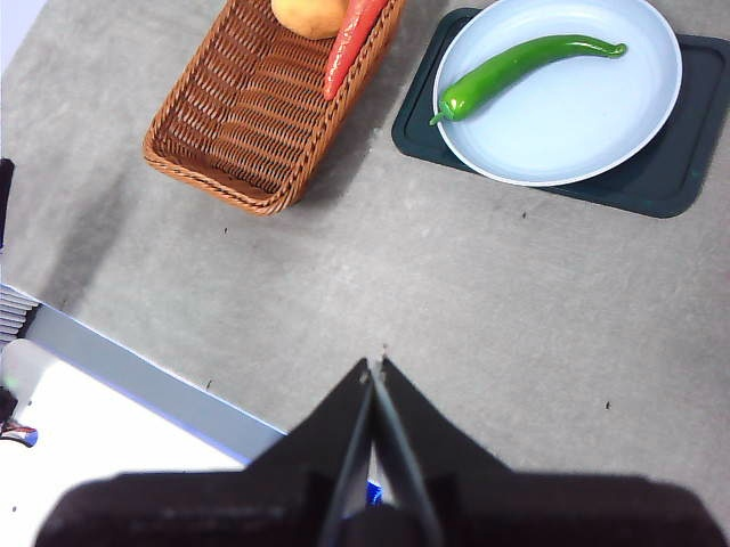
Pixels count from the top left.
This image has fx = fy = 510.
| the plate at (593, 127) depth (from camera) | 43 centimetres |
| the surface at (327, 101) camera range | 53 centimetres |
| camera-to-surface at (134, 207) distance | 59 centimetres |
| closest to lens, the surface at (338, 39) or the surface at (43, 227) | the surface at (338, 39) |
| the surface at (191, 298) vs the surface at (423, 369) depth delta | 10 centimetres |
| the surface at (541, 235) range from camera | 43 centimetres |
